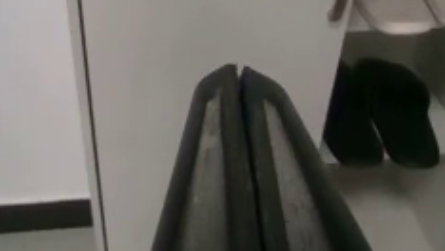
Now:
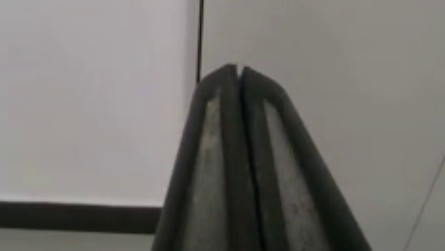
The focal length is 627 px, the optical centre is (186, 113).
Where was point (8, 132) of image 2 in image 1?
out of view
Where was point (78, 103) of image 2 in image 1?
out of view
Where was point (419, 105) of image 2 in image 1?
[298, 67]
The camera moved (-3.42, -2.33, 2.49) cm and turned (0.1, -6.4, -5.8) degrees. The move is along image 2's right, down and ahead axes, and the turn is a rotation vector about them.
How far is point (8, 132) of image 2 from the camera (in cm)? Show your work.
In image 1: out of view, so can't triangulate
Depth: about 103.4 cm
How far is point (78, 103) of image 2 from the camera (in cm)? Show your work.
In image 1: out of view, so can't triangulate
Depth: about 98.7 cm
